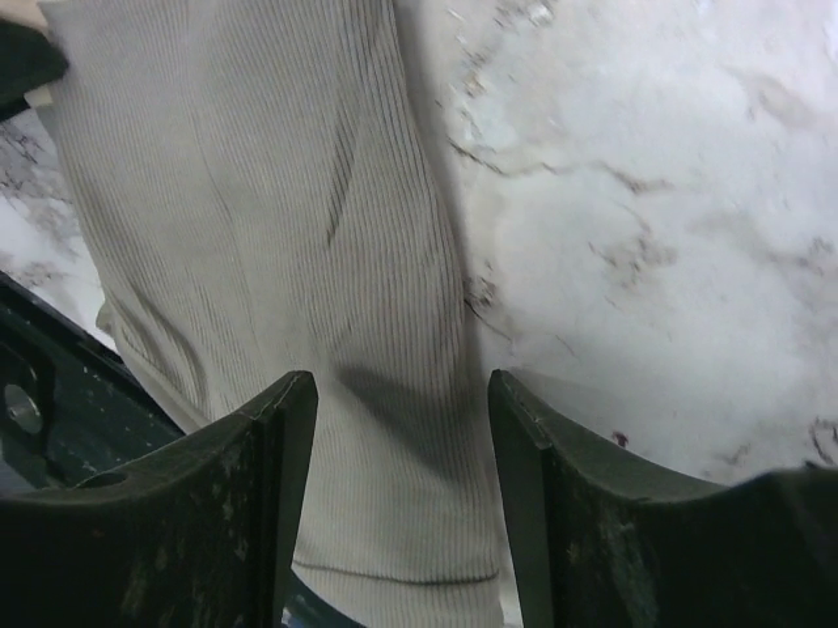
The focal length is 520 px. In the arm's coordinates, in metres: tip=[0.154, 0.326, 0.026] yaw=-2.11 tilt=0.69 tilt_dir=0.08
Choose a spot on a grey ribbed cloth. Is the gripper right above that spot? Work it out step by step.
Grey ribbed cloth: at (266, 223)
Going straight down, the gripper lands at: (403, 384)
Gap right in the image ≈ -0.046 m
Gap up in the image ≈ 0.044 m
Image right, in the arm's axes = (cos(yaw), sin(yaw)) = (cos(-2.11), sin(-2.11)) = (-0.513, -0.858)
Image up, in the arm's axes = (-sin(yaw), cos(yaw)) = (0.858, -0.513)
Move = gap right × image right + gap up × image up = -0.046 × (-0.513, -0.858) + 0.044 × (0.858, -0.513) = (0.061, 0.017) m
New position = tip + move = (0.154, 0.326) + (0.061, 0.017) = (0.215, 0.343) m
Length of the move = √(0.061² + 0.017²) = 0.063 m
Lined up (within 0.02 m)? 0.063 ≥ 0.02, so no
